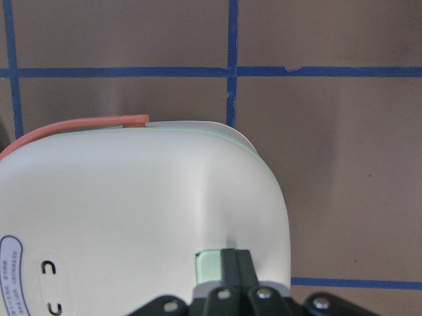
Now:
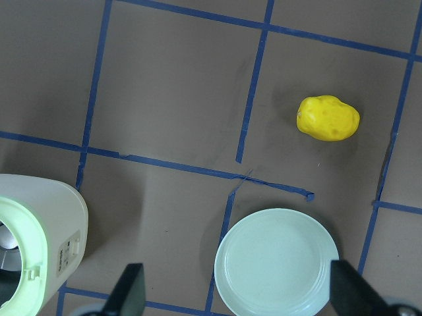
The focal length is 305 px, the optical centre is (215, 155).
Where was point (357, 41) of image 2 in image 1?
out of view
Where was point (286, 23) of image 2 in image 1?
out of view
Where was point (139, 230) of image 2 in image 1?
[328, 180]
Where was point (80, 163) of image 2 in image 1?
[229, 94]
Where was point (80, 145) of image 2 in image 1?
[224, 67]
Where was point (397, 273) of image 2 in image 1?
out of view
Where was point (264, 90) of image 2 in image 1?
out of view
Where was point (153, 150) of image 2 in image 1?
[338, 53]
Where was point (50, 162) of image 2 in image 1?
[185, 101]
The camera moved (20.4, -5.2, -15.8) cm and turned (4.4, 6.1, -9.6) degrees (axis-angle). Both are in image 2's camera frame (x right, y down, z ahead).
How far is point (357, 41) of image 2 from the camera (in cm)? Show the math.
In image 1: out of view, so can't triangulate
Depth by eye ≈ 47.4 cm
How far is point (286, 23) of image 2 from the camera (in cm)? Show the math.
In image 1: out of view, so can't triangulate
Depth by eye ≈ 47.0 cm
